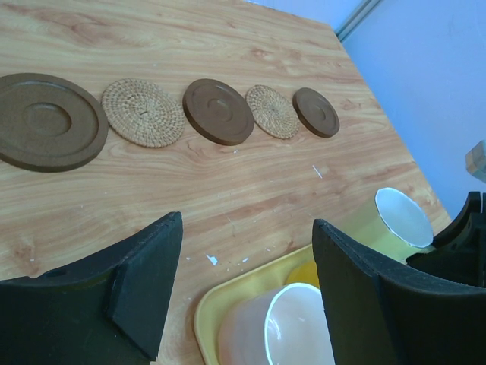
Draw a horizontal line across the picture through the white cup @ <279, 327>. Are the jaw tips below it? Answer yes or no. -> no
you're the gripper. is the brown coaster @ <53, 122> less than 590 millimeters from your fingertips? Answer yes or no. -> yes
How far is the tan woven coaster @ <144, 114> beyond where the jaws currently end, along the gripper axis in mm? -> 209 millimeters
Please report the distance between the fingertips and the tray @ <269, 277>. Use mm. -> 222 millimeters
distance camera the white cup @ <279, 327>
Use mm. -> 307 millimeters
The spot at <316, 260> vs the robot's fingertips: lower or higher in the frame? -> lower
